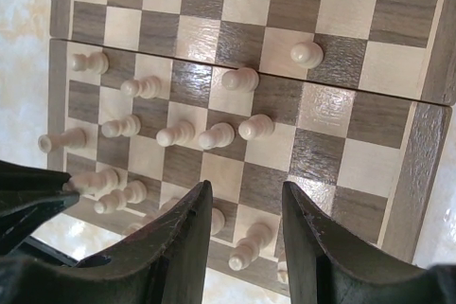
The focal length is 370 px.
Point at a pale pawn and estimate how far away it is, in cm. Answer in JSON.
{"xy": [74, 137], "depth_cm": 28.3}
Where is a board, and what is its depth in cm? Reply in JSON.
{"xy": [362, 151], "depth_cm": 21.7}
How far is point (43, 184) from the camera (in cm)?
23.6
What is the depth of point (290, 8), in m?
0.219
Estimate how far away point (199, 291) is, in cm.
11.1
